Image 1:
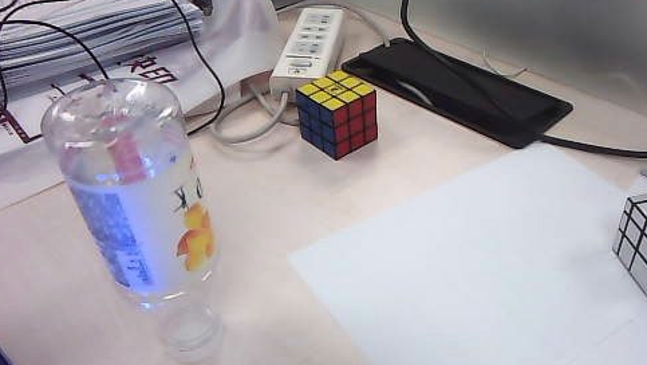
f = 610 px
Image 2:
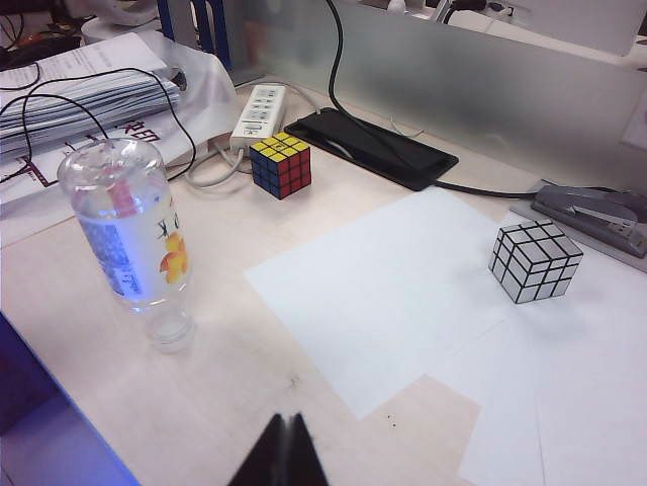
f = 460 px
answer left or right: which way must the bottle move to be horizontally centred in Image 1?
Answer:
right
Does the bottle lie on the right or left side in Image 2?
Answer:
left
